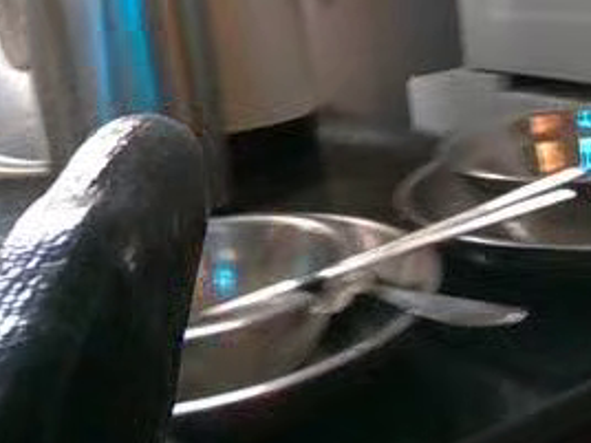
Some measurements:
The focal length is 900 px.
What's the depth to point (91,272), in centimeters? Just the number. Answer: 7.1
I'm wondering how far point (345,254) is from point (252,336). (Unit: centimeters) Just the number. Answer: 5.6
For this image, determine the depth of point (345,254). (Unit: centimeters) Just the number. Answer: 35.9
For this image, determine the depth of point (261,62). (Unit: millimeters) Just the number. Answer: 689
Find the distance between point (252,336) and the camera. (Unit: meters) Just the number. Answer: 0.324
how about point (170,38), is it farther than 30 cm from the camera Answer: Yes.
